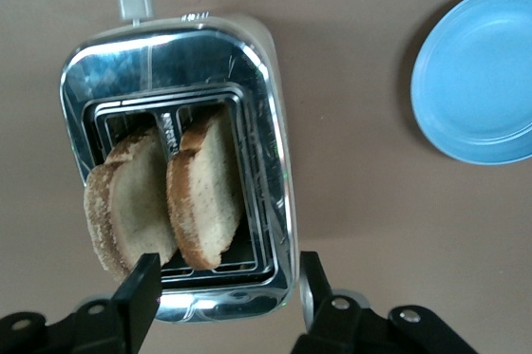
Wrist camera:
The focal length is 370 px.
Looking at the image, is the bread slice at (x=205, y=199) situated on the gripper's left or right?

left

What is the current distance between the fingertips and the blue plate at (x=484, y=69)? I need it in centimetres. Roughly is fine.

37 centimetres

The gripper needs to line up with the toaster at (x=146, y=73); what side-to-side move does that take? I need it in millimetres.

60 millimetres to the left

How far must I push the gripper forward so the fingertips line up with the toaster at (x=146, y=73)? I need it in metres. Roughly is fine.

0.09 metres

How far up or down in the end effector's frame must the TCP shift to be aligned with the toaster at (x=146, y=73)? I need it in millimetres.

92 millimetres up

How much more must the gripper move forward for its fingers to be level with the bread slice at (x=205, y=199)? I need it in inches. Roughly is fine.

3 inches

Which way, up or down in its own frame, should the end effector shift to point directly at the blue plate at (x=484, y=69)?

up

